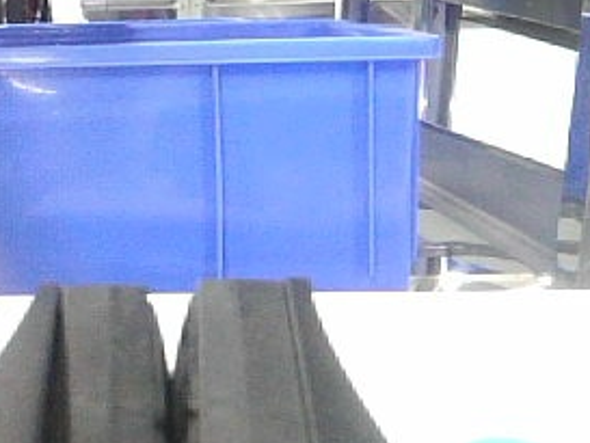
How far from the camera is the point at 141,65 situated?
65.1cm

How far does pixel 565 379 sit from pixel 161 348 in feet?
1.554

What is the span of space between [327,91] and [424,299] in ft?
0.487

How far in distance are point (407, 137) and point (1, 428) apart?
2.061ft

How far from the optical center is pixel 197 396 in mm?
92

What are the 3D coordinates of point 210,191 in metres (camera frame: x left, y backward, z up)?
(0.054, -0.682, 0.019)

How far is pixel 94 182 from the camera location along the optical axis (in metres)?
0.669

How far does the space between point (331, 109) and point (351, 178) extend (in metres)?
0.048

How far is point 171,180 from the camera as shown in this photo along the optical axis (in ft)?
2.221

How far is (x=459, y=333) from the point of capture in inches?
23.11

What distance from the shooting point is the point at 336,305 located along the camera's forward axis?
1.982ft

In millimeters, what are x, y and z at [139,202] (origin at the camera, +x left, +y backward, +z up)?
(99, -677, 12)

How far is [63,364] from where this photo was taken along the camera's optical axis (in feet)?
0.328

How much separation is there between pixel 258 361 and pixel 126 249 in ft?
1.957

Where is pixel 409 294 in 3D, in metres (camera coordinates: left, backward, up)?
(-0.063, -0.620, -0.040)

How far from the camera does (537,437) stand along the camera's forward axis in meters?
0.506

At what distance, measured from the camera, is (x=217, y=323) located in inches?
4.01
